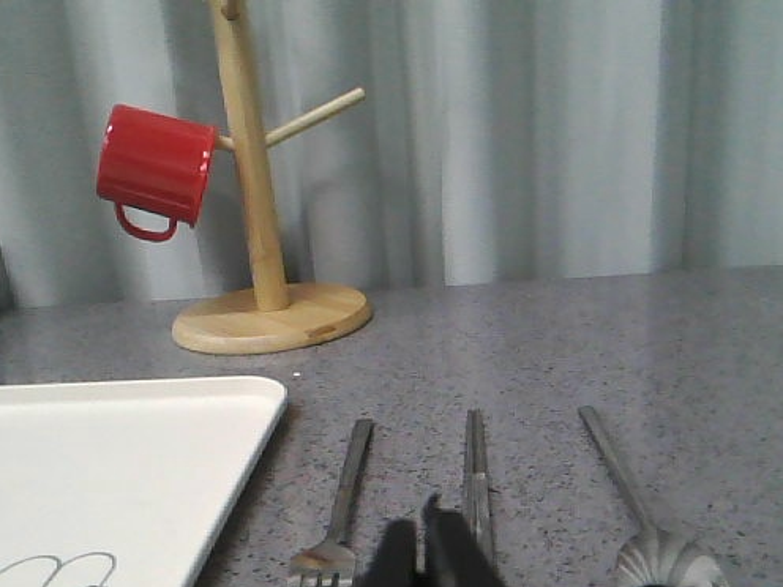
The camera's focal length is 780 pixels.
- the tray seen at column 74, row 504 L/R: left
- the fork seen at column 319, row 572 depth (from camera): 26.9 centimeters
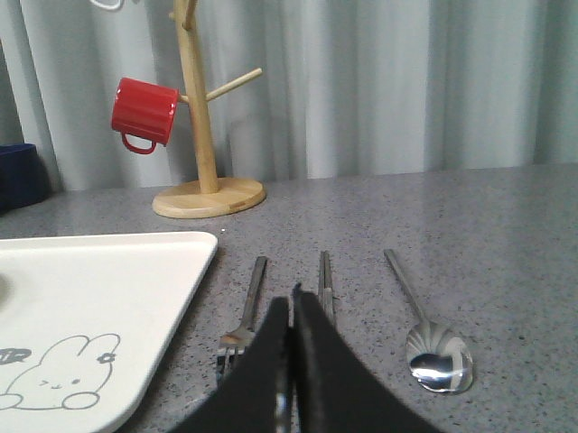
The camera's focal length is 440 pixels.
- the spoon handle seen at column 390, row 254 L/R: right
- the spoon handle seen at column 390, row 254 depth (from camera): 40.2 centimeters
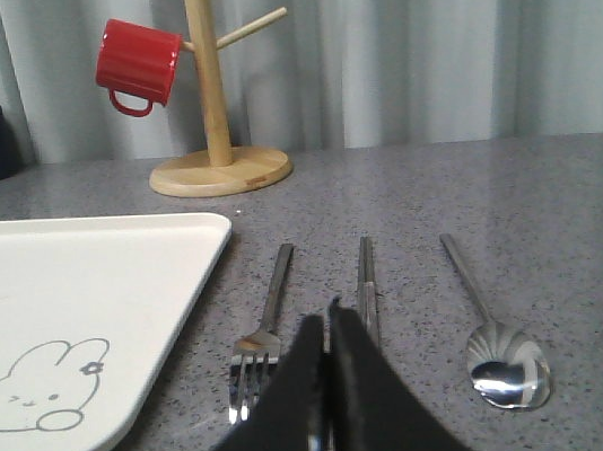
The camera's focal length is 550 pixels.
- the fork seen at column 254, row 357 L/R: left
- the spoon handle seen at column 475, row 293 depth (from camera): 33.3 centimeters
